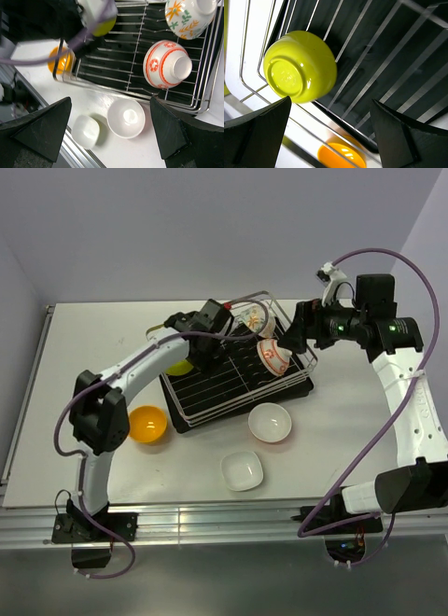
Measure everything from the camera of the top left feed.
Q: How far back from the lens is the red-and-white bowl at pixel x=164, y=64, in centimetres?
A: 28.0 centimetres
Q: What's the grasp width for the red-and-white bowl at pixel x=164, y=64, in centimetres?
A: 10.4 centimetres
